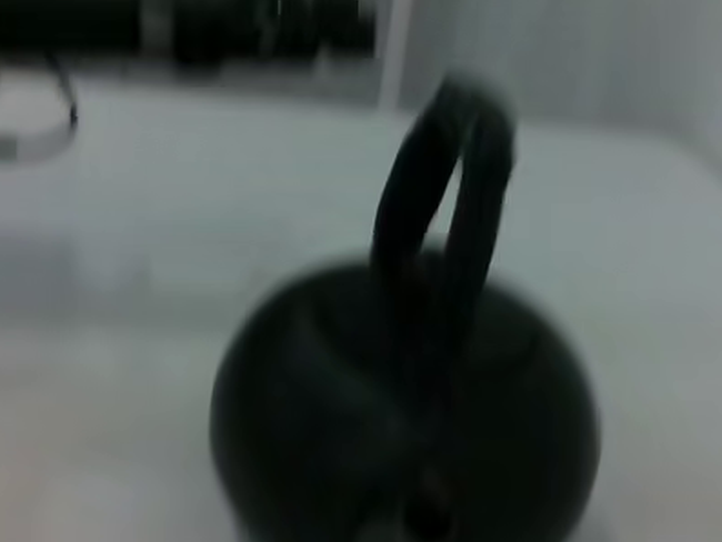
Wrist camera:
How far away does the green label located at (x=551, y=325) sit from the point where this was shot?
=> Not in frame.
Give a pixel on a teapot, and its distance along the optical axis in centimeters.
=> (x=406, y=446), 31.1 centimetres
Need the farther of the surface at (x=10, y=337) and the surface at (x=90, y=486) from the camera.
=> The surface at (x=10, y=337).
